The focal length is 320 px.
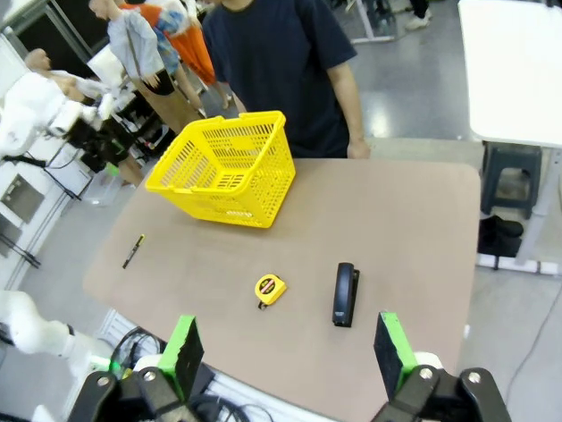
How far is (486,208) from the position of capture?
1.454 metres

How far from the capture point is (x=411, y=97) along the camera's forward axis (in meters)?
2.295

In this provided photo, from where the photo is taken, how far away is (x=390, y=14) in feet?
10.099

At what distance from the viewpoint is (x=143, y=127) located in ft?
9.720

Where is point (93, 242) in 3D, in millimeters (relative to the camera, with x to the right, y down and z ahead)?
(-1857, 302, 2832)

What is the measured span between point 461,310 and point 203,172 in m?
0.785

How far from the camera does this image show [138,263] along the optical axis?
936 millimetres

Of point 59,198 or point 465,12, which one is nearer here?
point 465,12

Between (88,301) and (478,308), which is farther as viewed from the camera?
(88,301)

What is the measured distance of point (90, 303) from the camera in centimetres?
231.6

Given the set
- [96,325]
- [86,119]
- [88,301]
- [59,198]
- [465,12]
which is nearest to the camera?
[86,119]

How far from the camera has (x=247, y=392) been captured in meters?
0.705

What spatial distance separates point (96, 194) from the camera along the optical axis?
326.3 centimetres

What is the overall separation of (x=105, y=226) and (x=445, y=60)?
3573mm

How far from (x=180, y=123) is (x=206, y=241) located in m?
1.697

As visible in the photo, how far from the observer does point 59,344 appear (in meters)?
0.745

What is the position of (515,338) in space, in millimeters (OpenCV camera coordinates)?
(1037, 553, 1083)

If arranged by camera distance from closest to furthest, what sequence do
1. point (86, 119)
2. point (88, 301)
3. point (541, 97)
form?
point (86, 119) < point (541, 97) < point (88, 301)

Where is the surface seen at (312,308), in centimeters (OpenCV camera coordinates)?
(6.2, 19.3, 62.7)

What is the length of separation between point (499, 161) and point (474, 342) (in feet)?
2.720

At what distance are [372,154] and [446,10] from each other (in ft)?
8.742

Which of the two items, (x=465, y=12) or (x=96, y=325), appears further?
(x=96, y=325)

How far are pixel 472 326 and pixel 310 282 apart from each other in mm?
1039
